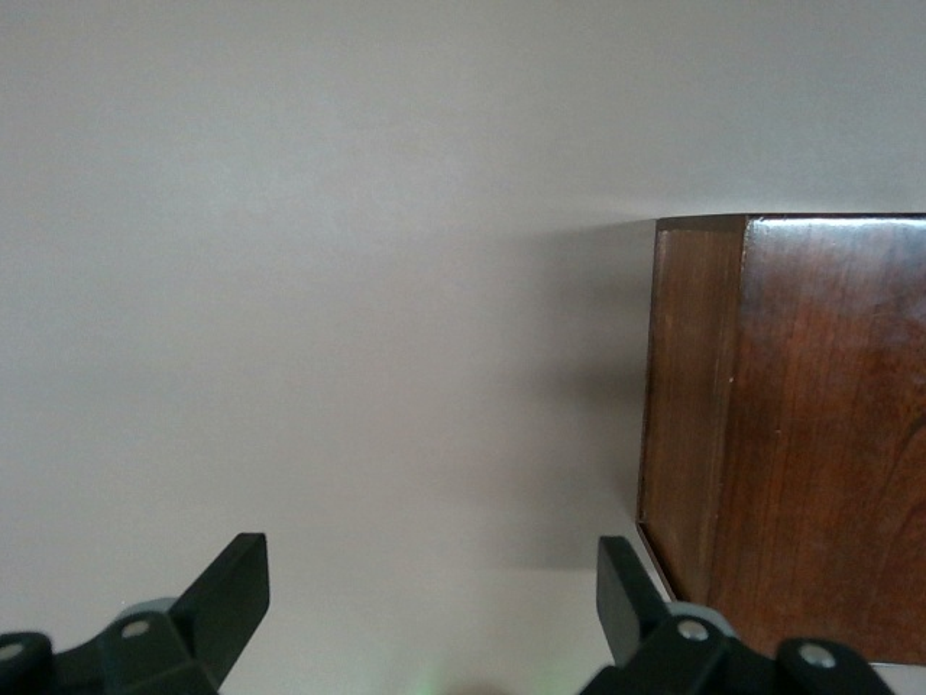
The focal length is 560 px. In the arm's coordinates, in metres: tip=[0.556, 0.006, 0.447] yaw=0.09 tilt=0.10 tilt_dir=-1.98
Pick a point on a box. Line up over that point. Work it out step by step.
Box: pixel (780, 436)
Going straight down, the gripper lands at: (479, 336)
Error right in the image ≈ 0.222 m
Error up in the image ≈ -0.043 m
Image right, in the arm's axes = (cos(yaw), sin(yaw)) = (cos(0.09), sin(0.09)) = (0.996, 0.090)
Image up, in the arm's axes = (-sin(yaw), cos(yaw)) = (-0.090, 0.996)
Move = error right * image right + error up * image up = 0.222 * (0.996, 0.090) + (-0.043) * (-0.090, 0.996) = (0.225, -0.023) m
Goal = tip + move = (0.556, 0.006) + (0.225, -0.023) = (0.781, -0.017) m
Length of the move = sqrt(0.225^2 + (-0.023)^2) = 0.226 m
Lined up already (within 0.02 m)? 0.226 >= 0.02, so no
